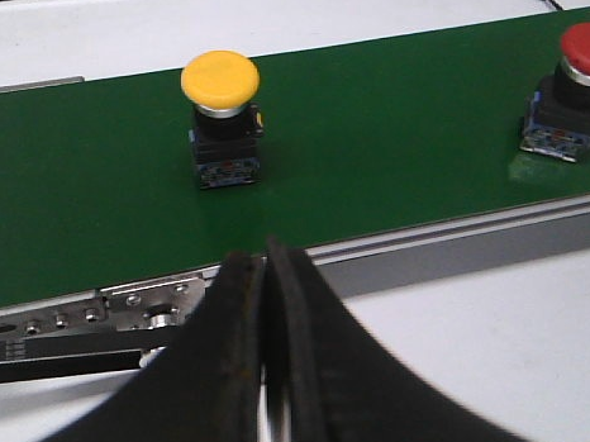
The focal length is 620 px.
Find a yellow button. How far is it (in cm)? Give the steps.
Position in the image: (219, 81)
Endpoints: (181, 80), (258, 80)
Apparent size = 258 - 181 = 77 px
Real size: about 3.7 cm
Distance = focal length * real size / apparent size = 620 * 3.7 / 77 = 29.8 cm
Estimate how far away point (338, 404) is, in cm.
6.7
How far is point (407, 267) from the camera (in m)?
0.368
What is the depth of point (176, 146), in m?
0.369
